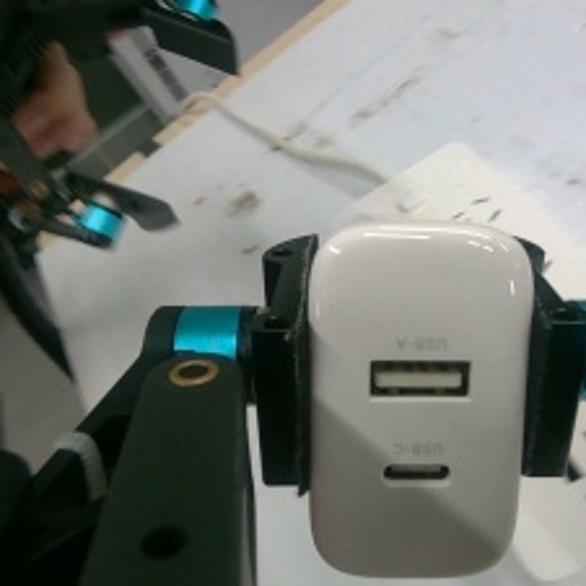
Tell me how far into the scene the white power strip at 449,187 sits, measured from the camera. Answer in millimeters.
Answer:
290 mm
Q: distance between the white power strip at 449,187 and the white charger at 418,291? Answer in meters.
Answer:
0.215 m
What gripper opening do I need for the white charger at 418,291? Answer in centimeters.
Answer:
3.4 cm
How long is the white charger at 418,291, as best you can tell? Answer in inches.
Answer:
2.4 in
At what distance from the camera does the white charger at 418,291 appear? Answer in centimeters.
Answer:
8.8 cm
